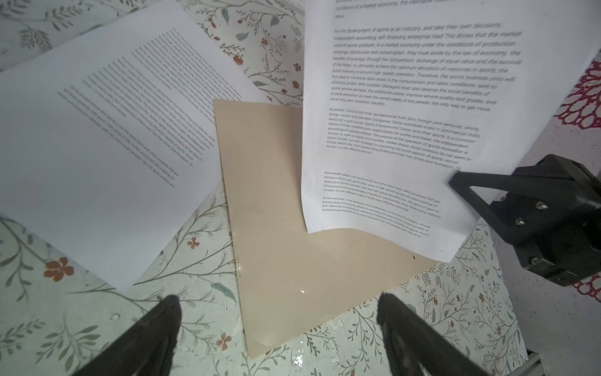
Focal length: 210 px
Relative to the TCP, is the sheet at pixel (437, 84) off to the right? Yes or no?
Yes.
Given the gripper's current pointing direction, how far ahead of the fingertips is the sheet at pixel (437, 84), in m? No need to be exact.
~0.15 m.
